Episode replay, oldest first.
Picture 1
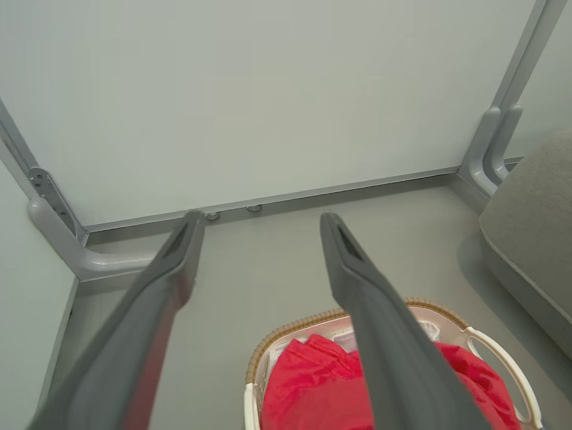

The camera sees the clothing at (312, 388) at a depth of 33.8 cm.
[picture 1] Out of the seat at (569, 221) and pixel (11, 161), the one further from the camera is the seat at (569, 221).
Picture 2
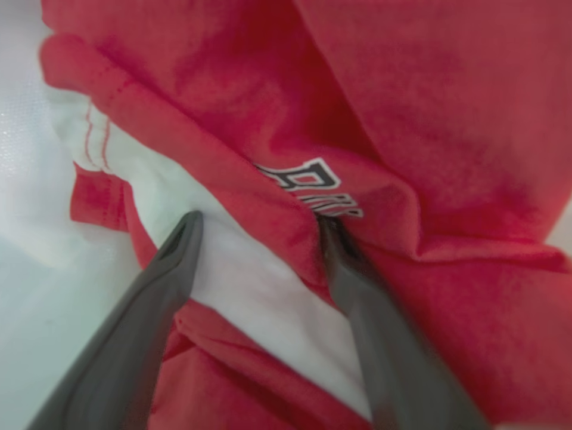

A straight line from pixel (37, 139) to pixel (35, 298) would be 6.5 cm long.
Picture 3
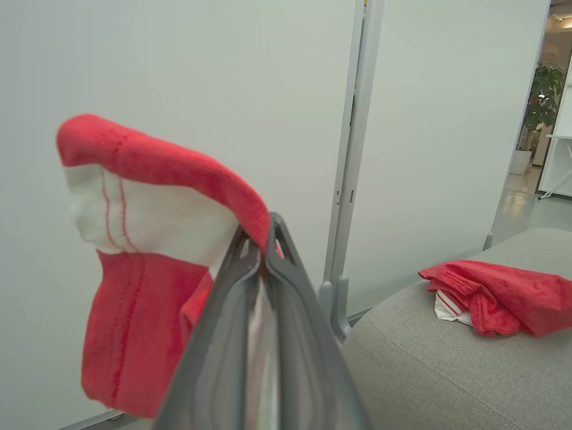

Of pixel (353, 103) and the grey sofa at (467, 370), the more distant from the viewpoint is pixel (353, 103).
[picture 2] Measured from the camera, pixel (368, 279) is 7.9 cm away.
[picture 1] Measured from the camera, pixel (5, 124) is 39.7 cm away.
